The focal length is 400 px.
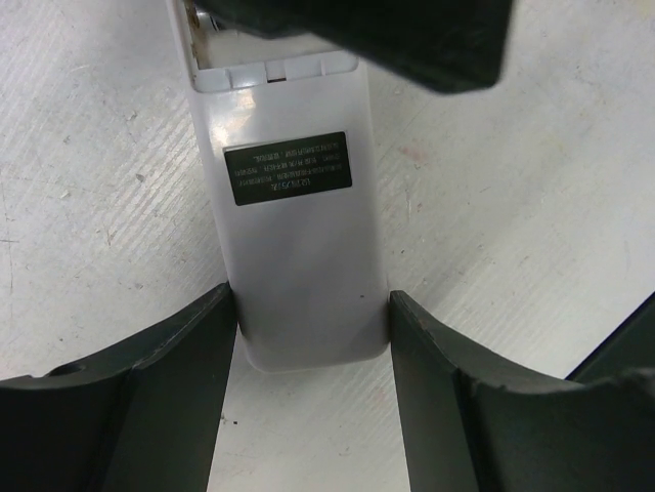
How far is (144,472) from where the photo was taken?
0.247 feet

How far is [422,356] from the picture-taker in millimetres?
93

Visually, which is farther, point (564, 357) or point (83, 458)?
point (564, 357)

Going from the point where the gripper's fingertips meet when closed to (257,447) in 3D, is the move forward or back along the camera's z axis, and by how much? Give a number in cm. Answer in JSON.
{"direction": "forward", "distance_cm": 2.5}

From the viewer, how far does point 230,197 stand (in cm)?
12.4

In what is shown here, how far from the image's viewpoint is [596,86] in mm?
146

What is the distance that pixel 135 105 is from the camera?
13.0 cm

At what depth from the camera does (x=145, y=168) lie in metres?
0.14

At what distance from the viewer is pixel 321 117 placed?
0.12m

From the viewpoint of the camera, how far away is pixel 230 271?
13.3 centimetres

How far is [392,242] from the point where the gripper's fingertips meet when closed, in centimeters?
3.7

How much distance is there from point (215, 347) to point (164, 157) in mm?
67

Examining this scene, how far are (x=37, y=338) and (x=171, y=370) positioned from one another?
9.9cm

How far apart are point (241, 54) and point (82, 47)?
53 millimetres

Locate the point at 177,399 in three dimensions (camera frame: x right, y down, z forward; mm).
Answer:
(-33, 33, 89)

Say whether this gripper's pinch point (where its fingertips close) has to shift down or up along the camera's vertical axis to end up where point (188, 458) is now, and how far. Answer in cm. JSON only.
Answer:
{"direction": "down", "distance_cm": 3.3}

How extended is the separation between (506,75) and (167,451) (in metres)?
0.15

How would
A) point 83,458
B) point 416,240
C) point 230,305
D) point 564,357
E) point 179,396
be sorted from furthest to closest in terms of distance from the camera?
point 564,357
point 416,240
point 230,305
point 179,396
point 83,458

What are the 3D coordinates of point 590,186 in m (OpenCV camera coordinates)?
(0.105, -0.025, 0.158)

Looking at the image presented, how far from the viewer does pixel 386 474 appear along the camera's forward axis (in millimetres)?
188

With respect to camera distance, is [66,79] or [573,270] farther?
[573,270]

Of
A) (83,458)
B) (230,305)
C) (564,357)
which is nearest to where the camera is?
(83,458)

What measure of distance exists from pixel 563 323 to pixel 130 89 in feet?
0.63

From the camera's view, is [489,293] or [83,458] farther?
[489,293]

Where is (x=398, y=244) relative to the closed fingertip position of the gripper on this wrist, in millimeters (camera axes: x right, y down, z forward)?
(33, -19, 6)

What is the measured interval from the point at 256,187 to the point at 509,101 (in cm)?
9.6

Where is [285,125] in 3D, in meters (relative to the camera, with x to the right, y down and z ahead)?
(-0.012, -0.037, 0.119)
